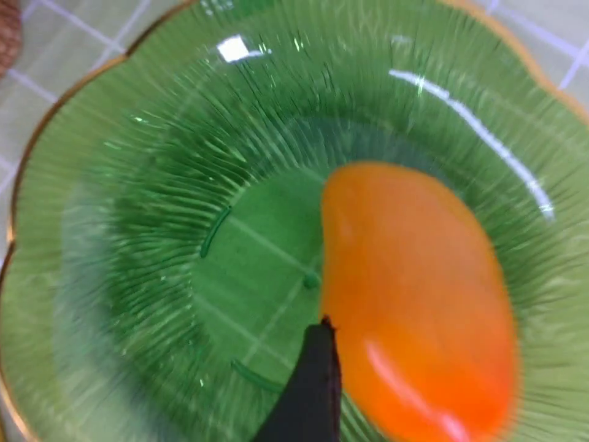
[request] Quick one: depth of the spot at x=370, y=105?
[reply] Roughly 10.7 inches from the viewpoint.
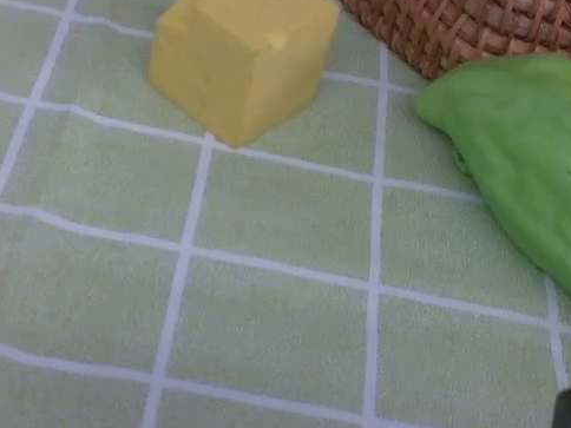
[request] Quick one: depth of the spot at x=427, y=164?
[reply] Roughly 12.3 inches from the viewpoint.
